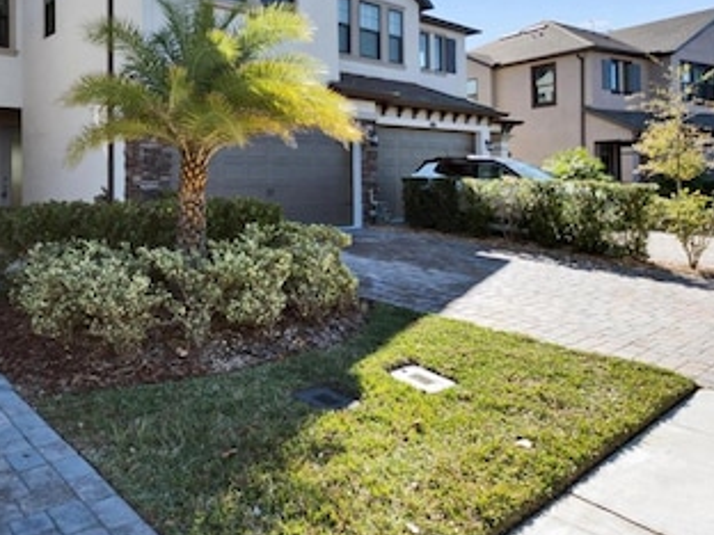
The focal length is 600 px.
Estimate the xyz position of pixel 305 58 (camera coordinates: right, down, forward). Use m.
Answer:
(-0.66, -2.61, 7.16)

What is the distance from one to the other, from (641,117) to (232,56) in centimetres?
2326

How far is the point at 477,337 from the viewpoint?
6523 mm

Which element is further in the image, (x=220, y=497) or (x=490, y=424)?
(x=490, y=424)

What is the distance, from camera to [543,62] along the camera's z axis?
25815mm

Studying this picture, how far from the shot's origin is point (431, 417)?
4.57 metres

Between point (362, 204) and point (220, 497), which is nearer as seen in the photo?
point (220, 497)

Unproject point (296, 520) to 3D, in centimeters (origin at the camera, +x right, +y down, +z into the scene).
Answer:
(-34, 126, 328)

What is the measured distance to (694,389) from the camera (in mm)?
5527

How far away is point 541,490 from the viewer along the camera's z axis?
377cm

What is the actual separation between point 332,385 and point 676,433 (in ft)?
8.05

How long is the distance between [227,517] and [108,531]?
59 cm

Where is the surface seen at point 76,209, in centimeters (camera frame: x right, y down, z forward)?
(-422, -88, 855)

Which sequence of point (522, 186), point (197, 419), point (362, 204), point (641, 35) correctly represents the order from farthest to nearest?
point (641, 35) → point (362, 204) → point (522, 186) → point (197, 419)

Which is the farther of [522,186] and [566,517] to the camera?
[522,186]

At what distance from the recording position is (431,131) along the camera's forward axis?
1771 centimetres

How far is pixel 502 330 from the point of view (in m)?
6.94

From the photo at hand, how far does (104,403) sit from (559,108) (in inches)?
971

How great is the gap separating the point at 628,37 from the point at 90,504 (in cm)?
3321

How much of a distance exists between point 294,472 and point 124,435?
48.5 inches

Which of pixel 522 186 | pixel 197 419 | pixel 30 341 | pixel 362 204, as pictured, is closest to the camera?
pixel 197 419

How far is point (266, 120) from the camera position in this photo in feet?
22.2

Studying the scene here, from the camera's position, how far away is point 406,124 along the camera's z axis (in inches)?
658
